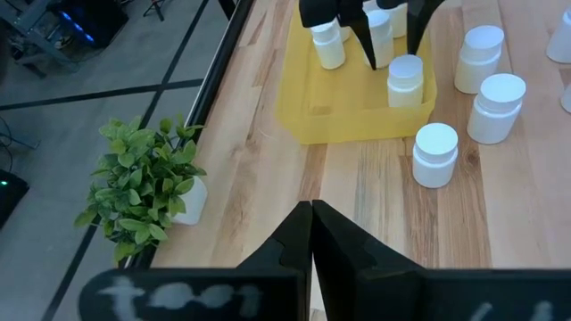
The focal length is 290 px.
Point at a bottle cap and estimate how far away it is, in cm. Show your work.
Pixel: (480, 49)
Endpoints: (482, 26), (482, 60)
Span in the image = 60 − 26 = 34 px
True span ≈ 3.8 cm
Depth = focal length × true span / span in the image = 290 × 3.8 / 34 = 32.4 cm
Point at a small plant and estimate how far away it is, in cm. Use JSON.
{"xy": [147, 169], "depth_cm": 31.9}
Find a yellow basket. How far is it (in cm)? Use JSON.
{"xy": [348, 86], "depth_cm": 43.0}
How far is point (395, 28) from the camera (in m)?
0.424
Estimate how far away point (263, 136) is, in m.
0.439
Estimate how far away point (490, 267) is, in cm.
26.5
